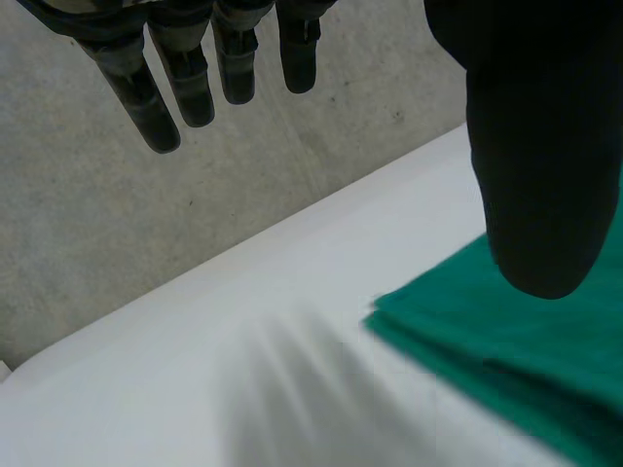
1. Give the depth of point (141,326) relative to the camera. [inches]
Depth: 19.4 inches.
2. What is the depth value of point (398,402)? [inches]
8.4 inches from the camera.
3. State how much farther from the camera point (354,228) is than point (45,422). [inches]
It's 5.2 inches farther away.
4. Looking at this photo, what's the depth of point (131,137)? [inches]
Roughly 23.1 inches.
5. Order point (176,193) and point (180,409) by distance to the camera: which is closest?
Closer: point (180,409)
